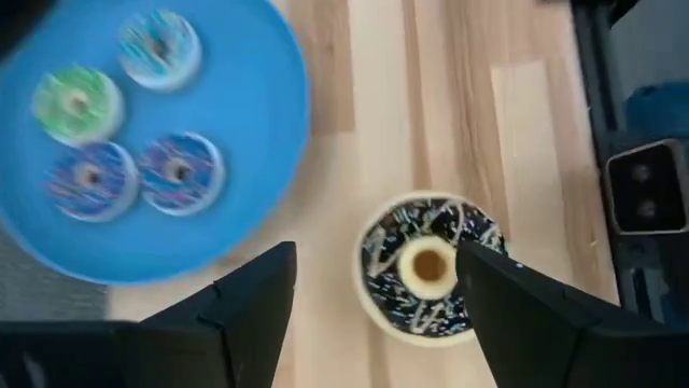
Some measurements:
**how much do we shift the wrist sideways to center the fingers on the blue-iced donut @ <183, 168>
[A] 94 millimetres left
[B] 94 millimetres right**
A

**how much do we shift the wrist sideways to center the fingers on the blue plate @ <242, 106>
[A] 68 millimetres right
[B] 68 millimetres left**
B

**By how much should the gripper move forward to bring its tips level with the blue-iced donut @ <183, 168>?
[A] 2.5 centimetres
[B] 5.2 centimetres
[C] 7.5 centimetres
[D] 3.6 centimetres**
C

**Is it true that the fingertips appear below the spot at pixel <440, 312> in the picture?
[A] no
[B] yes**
A

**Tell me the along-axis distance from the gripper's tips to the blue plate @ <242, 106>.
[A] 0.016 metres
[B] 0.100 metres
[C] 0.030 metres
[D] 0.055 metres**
B

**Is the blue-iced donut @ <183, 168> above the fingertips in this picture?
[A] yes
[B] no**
A

